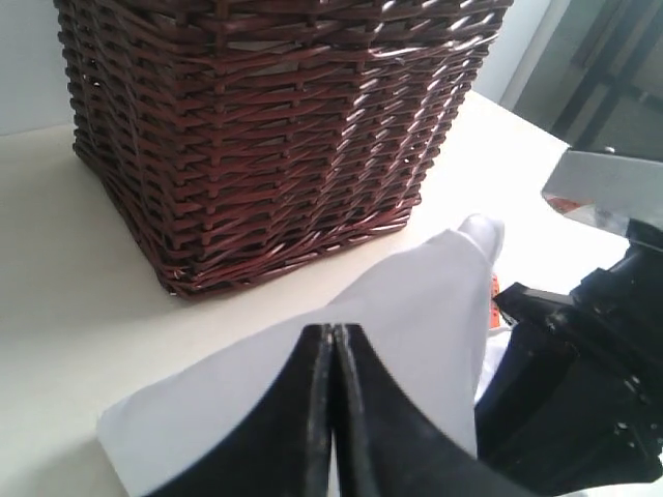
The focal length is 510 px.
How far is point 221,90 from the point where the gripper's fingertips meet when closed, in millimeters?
200

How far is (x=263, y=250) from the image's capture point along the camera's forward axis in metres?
0.392

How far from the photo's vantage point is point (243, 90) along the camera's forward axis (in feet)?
0.940

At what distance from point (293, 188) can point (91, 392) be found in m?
0.185

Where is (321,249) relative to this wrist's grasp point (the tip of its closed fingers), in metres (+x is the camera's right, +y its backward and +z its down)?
(-0.009, -0.338, -0.011)

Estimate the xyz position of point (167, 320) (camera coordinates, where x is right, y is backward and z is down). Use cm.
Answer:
(-11.8, -37.4, 6.9)

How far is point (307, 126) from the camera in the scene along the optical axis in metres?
0.331

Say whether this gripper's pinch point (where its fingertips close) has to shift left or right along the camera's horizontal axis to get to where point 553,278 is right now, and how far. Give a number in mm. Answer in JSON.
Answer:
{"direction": "right", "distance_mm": 234}

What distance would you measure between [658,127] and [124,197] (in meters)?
2.373

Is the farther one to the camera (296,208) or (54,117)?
(54,117)

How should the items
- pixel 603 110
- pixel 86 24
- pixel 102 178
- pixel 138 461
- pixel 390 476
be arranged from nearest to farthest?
pixel 390 476, pixel 138 461, pixel 86 24, pixel 102 178, pixel 603 110

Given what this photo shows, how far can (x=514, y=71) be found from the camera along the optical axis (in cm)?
140.2

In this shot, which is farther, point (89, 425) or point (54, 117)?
point (54, 117)

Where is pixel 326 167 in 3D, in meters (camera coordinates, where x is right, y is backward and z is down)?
(-0.002, -0.373, -0.043)

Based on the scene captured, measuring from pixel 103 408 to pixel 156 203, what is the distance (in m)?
0.139

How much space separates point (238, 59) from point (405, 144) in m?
0.198

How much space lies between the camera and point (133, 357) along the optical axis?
0.344 m

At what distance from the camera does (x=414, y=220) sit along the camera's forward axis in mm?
558

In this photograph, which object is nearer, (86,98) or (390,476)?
(390,476)

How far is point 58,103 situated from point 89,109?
12.1 cm

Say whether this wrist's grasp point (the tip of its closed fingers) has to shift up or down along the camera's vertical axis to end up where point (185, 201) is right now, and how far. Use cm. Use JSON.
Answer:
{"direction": "up", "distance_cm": 4.8}

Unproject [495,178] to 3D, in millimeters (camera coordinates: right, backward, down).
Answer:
(222, -682, -62)

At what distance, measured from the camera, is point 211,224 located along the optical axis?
0.342m

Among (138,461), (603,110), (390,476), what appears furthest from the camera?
(603,110)

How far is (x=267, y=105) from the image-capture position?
0.304m

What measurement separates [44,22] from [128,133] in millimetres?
177

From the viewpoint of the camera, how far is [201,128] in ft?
0.973
